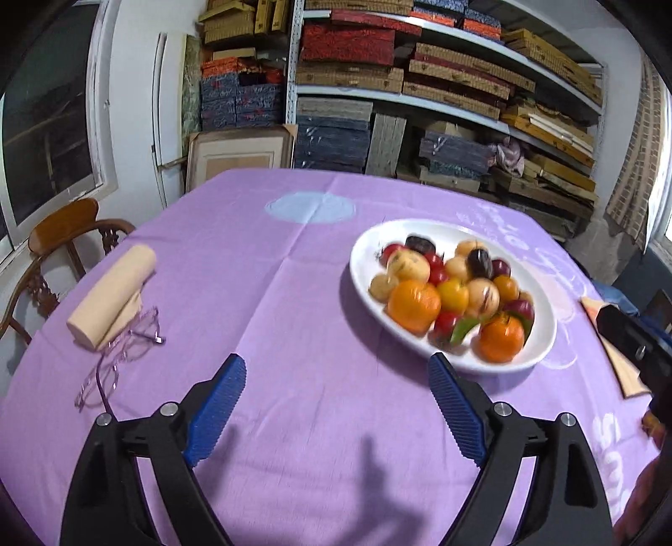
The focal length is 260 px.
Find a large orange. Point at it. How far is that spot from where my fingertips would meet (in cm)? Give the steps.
Where the fingertips would meet: pixel (337, 353), depth ~ 13.1 cm
Large orange: pixel (414, 305), depth ~ 20.8 cm
Forward = object depth - fingertip depth = 20.8 - 13.1 = 7.7 cm
Right of the fingertips ~ 6.4 cm
Down from the fingertips ~ -1.9 cm
Straight-line distance = sqrt(forward**2 + right**2 + down**2) = sqrt(7.7**2 + 6.4**2 + (-1.9)**2) = 10.2 cm
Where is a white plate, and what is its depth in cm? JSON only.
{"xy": [542, 336], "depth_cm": 20.8}
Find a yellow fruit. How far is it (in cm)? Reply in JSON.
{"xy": [452, 295], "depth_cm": 22.6}
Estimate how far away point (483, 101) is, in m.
0.921
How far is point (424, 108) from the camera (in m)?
1.101
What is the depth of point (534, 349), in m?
0.198
